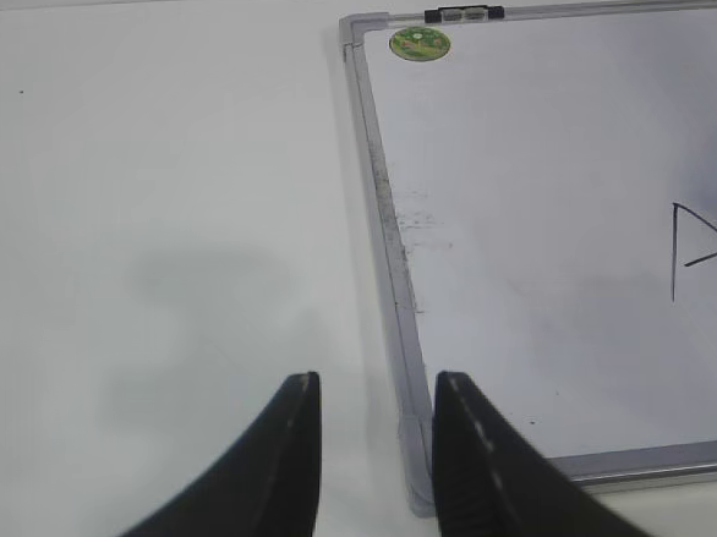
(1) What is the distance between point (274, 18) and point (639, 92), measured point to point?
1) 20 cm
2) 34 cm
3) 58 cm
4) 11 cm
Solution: 2
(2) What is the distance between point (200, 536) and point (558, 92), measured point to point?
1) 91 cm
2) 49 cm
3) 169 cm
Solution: 2
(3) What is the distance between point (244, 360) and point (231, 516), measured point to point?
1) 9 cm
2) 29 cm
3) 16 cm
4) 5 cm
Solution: 2
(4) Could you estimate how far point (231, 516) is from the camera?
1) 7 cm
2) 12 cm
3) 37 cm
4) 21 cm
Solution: 1
